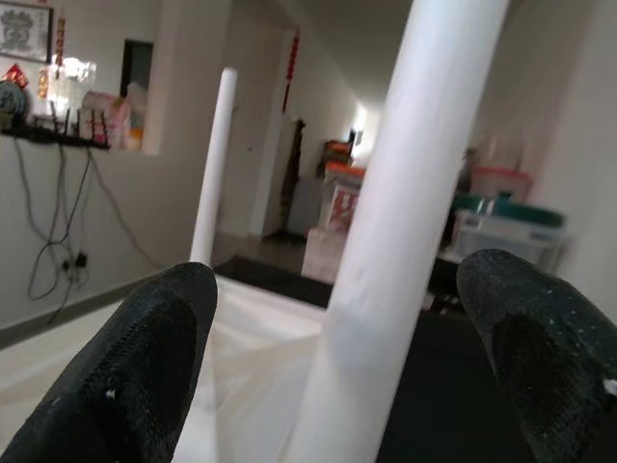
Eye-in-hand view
The spot at <304, 406> closer than 240 mm to the lens?
[a] Yes [b] No
a
whats closer to the camera the spot at <516, 275> or the spot at <325, 446>
[a] the spot at <516, 275> [b] the spot at <325, 446>
a
how far apart the spot at <157, 330> and the spot at <304, 406>
[a] 74 mm [b] 145 mm [c] 286 mm [d] 38 mm
a
Which has more distance from the camera: the spot at <439, 180> or the spot at <496, 363>?
[a] the spot at <439, 180> [b] the spot at <496, 363>
a
Is distance camera to the spot at <423, 66> smaller than 80 mm?
[a] Yes [b] No
b
In this photo, does the spot at <157, 330> lie less than 100 mm from the point the shot was taken from?
[a] No [b] Yes
b
Estimate, in the real 3D scene, the distance from the spot at <423, 66> to the spot at <516, 275>.
[a] 57 mm [b] 113 mm
a
